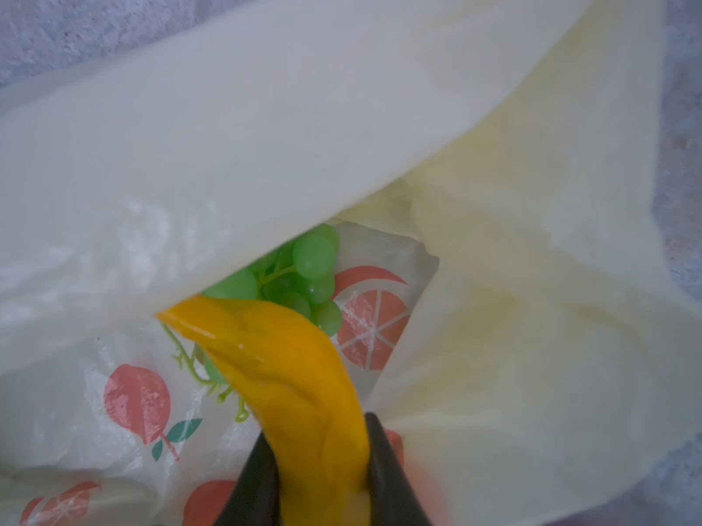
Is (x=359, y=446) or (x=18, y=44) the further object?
(x=18, y=44)

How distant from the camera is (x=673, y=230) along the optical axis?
0.628ft

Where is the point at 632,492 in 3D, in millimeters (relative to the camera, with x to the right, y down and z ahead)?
(189, 145, 218)

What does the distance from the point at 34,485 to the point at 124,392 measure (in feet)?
0.24

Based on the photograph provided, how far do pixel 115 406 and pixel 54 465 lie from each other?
0.05 meters

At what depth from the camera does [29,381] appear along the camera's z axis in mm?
148

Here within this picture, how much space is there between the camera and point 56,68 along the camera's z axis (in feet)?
0.44

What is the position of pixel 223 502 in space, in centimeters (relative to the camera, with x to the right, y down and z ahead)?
(-7.5, 13.1, 16.6)

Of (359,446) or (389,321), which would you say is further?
(389,321)

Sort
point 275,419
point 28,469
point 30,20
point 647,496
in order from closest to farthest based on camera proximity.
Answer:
point 275,419
point 30,20
point 28,469
point 647,496

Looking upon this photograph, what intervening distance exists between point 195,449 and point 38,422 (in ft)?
0.29

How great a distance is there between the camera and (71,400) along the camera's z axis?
0.15 meters

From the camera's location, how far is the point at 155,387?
15.7cm

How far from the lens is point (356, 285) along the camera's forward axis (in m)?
0.17

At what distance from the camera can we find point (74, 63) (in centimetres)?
13.5

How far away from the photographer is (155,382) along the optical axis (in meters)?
0.16

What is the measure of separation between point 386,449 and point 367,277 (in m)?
0.10

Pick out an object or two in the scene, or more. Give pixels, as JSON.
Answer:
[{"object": "plastic bag", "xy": [241, 136]}, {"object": "yellow banana", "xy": [287, 364]}]
